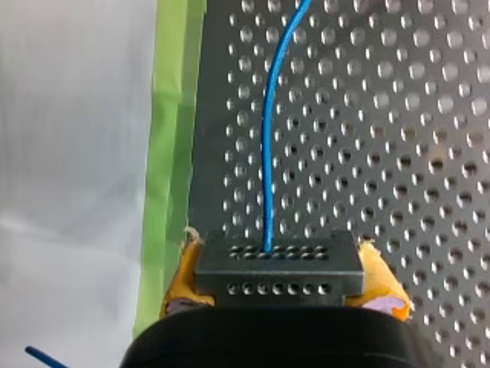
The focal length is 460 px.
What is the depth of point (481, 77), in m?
0.28
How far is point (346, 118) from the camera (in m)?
0.32
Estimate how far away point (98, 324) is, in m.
0.45
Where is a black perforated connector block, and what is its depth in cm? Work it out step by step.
Pixel: (308, 273)
Endpoints: (196, 269), (362, 269)
Apparent span = 362 - 196 = 166 px
Physical span ≈ 3.9 cm
Distance = focal length * physical span / apparent span = 460 * 3.9 / 166 = 10.8 cm
